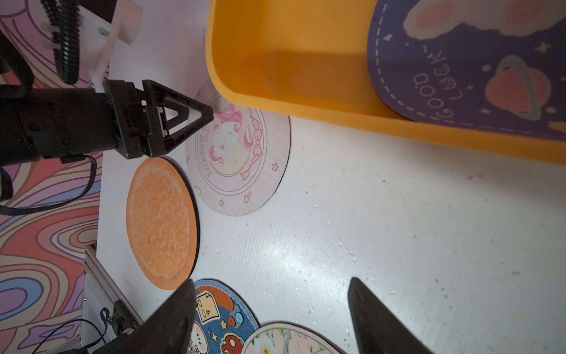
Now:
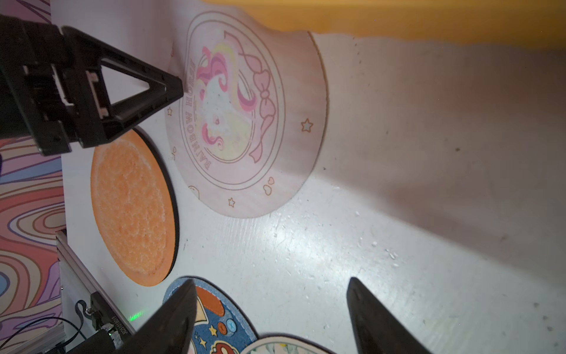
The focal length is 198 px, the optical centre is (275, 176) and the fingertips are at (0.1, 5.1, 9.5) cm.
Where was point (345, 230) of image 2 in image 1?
[321, 235]
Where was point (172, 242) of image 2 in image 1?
[194, 250]
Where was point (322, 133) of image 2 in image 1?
[282, 173]
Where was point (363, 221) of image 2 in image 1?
[332, 228]
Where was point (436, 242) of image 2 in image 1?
[377, 241]
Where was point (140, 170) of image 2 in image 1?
[172, 192]
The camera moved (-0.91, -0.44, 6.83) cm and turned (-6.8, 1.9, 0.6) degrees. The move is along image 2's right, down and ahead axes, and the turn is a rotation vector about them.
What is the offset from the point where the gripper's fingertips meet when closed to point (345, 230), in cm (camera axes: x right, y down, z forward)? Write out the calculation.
Same point in image 1: (321, 235)
Lens distortion: small
With the camera's turn undone = (321, 235) rotated by (6.8, -1.9, -0.6) degrees = (313, 209)
Shift in x = 313 - 345 = -32 px
Pixels from centre = 313 - 275 = 38 px
Depth = (focal length · move right - pixels from centre · move ahead) / shift = (198 · (-0.91) - 38 · 6.83) / (-32) = (-180.18 - 259.54) / (-32) = -439.72 / (-32) = 13.7 cm
Right of the camera ≈ 4.9 cm
Down from the camera ≈ 3.5 cm
Offset = (right, down, depth) - fingertips = (4.9, 3.5, 13.7) - (0.1, 5.1, 9.5) = (4.8, -1.6, 4.2) cm
If I closed now, would that point be between the fingertips? no
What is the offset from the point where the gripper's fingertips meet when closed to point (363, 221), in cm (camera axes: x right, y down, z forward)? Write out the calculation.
Same point in image 1: (332, 228)
Lens distortion: small
With the camera's turn undone = (332, 228) rotated by (6.8, -1.9, -0.6) degrees = (324, 203)
Shift in x = 324 - 363 = -39 px
Pixels from centre = 324 - 275 = 49 px
Depth = (focal length · move right - pixels from centre · move ahead) / shift = (198 · (-0.91) - 49 · 6.83) / (-39) = (-180.18 - 334.67) / (-39) = -514.85 / (-39) = 13.2 cm
Right of the camera ≈ 5.9 cm
Down from the camera ≈ 2.8 cm
Offset = (right, down, depth) - fingertips = (5.9, 2.8, 13.2) - (0.1, 5.1, 9.5) = (5.8, -2.3, 3.7) cm
If I closed now, would that point be between the fingertips? no
